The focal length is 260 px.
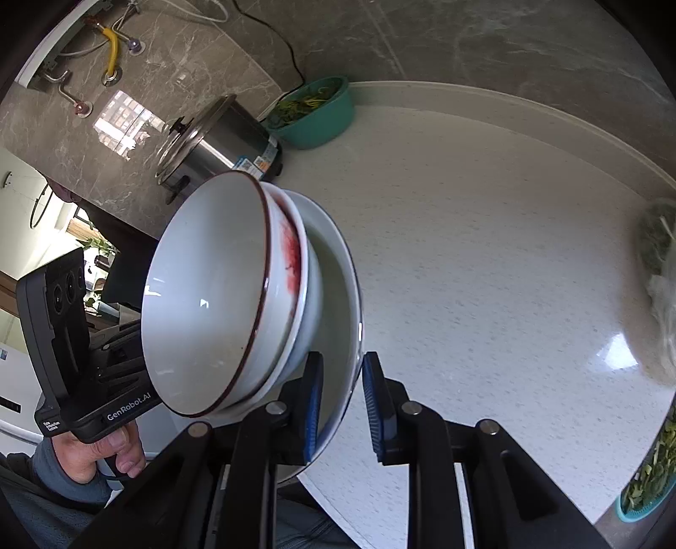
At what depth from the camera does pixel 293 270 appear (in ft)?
0.330

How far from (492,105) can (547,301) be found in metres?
0.258

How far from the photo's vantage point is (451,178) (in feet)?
0.870

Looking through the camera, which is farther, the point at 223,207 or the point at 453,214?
the point at 453,214

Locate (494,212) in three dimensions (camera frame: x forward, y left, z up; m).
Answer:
(0.227, -0.163, 0.082)

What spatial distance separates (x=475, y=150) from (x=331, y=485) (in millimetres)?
421

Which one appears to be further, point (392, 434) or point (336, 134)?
point (336, 134)

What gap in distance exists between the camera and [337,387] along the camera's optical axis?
11.3 cm

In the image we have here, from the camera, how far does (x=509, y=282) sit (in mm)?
200

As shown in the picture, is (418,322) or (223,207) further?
(418,322)

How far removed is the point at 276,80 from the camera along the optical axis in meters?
0.484

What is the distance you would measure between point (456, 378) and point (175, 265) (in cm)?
23.8

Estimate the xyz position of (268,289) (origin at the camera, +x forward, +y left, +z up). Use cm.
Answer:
(8.8, 2.5, 0.1)

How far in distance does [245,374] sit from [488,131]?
0.381 meters

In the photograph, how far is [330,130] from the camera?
391 millimetres

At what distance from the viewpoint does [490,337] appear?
0.638 feet

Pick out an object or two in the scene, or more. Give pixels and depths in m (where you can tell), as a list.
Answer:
- teal basket [646, 486]
- top bowl [206, 296]: 0.162 m

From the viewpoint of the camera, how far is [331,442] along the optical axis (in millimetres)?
229
